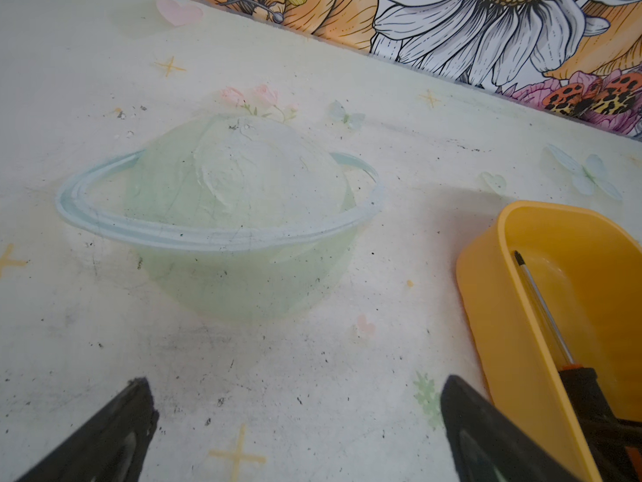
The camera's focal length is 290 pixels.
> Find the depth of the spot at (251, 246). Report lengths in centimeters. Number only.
23.7
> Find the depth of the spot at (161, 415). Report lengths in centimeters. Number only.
17.2
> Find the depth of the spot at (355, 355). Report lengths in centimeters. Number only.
22.7
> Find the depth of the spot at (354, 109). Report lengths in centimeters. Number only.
35.8
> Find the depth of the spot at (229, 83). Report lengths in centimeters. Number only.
31.1
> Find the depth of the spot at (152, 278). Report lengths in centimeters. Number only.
20.2
